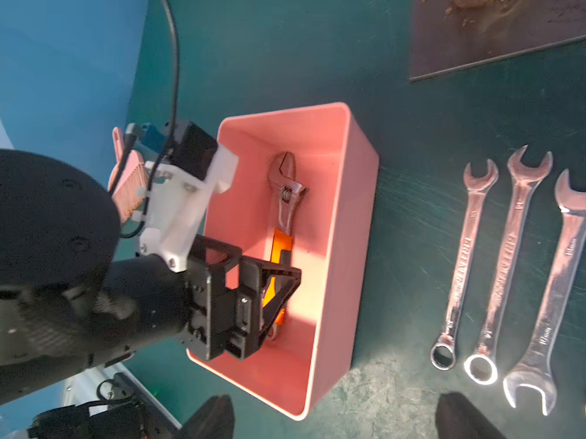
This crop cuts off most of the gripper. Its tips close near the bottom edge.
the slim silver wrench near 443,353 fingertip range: 18.6 cm
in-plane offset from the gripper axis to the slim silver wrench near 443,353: 9.5 cm right; 9.3 cm down
